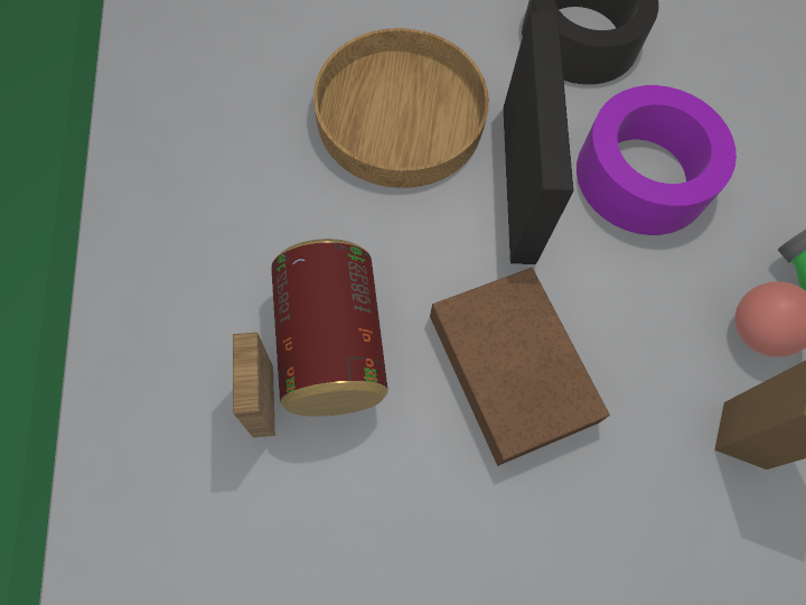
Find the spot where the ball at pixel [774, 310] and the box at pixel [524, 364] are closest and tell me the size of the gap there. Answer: 12.5cm
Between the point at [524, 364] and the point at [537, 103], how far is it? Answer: 18.4cm
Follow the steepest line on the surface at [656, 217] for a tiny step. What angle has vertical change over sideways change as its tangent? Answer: 90°
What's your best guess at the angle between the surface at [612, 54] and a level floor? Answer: 90°
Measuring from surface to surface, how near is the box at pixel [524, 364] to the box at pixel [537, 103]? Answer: 1.5cm
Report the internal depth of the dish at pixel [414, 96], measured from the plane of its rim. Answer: 2.4cm
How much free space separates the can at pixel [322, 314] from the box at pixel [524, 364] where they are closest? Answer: 4.2cm
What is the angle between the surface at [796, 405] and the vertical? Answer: 0°
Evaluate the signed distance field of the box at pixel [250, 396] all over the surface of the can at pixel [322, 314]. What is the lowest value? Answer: 0.7cm
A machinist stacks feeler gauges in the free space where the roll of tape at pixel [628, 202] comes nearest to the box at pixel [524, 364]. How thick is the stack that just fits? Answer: 9.2cm
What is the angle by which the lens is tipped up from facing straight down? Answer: 23°
